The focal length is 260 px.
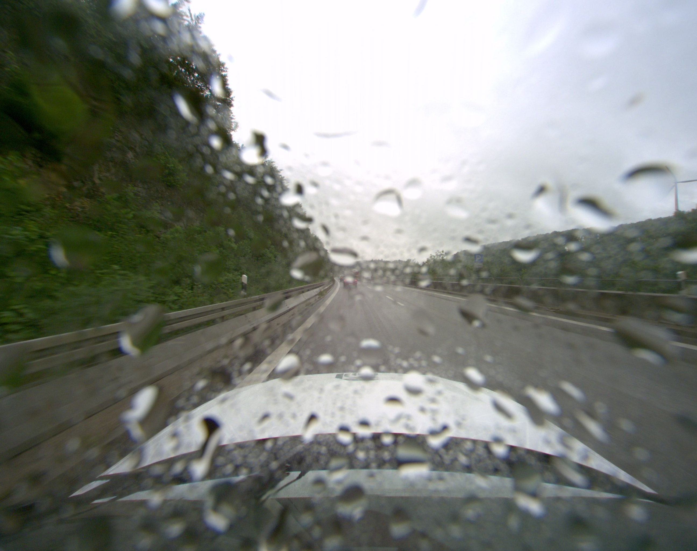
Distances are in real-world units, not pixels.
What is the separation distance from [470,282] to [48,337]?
1897cm

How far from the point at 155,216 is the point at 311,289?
10459 mm

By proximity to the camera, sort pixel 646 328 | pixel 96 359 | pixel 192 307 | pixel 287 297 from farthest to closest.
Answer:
pixel 287 297, pixel 646 328, pixel 192 307, pixel 96 359

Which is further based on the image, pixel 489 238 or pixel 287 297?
pixel 489 238

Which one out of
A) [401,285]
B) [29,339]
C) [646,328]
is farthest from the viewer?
[401,285]

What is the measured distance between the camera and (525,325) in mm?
7389

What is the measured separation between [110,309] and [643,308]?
12.1m

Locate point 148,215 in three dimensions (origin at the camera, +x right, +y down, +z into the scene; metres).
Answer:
(-8.45, -2.36, 10.75)

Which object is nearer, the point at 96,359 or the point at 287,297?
the point at 96,359

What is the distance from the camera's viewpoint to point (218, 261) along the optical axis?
12.0 m

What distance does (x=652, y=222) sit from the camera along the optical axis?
45.6 feet

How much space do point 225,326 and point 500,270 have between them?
88.8 ft

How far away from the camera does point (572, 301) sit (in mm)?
9741

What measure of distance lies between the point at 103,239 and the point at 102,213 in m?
1.21

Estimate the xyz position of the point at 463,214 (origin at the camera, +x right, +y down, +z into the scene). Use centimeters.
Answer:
(747, -398, 1772)

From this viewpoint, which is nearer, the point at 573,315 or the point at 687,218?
the point at 573,315

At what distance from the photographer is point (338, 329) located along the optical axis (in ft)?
24.3

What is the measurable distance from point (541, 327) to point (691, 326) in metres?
3.07

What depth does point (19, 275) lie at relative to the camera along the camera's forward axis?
12.8 ft

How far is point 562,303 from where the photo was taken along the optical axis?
33.7 feet

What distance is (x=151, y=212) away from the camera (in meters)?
11.1

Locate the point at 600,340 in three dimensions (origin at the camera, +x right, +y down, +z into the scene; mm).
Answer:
(5410, 1436, 5704)

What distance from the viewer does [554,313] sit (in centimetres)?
950
